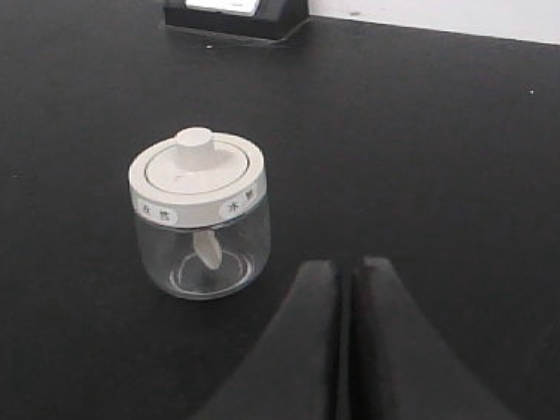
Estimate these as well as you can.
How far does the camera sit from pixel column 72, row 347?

44.3 centimeters from the camera.

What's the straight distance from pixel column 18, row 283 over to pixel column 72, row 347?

Approximately 7.6 centimeters.

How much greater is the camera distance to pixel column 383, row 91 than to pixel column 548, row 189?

14.7 centimeters behind.

